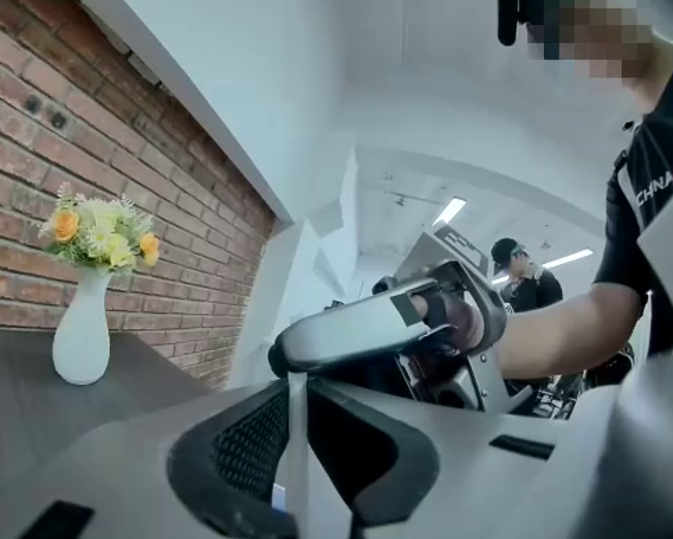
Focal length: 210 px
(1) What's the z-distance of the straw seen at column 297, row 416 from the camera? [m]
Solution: 0.097 m.
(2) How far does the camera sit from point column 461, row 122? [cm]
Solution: 132.5 cm.
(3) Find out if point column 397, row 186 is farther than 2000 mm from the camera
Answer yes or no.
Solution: Yes.
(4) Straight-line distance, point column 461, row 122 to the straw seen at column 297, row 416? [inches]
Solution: 76.8 in.
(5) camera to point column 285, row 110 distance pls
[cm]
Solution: 77.2 cm.
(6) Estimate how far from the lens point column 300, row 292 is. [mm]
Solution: 1378 mm.
